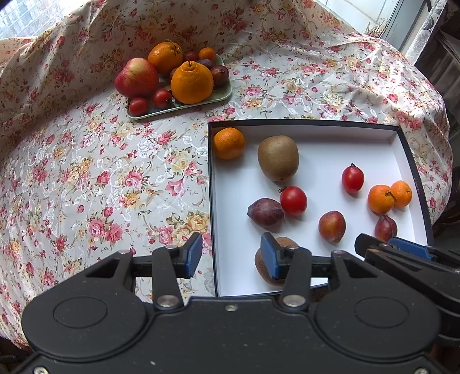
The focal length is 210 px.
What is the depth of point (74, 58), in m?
0.281
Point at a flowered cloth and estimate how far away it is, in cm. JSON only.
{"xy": [91, 182], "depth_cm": 28.5}
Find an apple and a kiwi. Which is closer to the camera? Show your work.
Apple: at (138, 79), depth ≈ 28.9 cm
Kiwi: at (278, 152), depth ≈ 25.1 cm
Comparison: 25.1 < 28.9
Closer: kiwi
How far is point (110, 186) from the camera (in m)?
0.282
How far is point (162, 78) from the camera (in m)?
0.364
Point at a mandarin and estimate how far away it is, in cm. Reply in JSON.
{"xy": [381, 199], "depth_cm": 24.5}
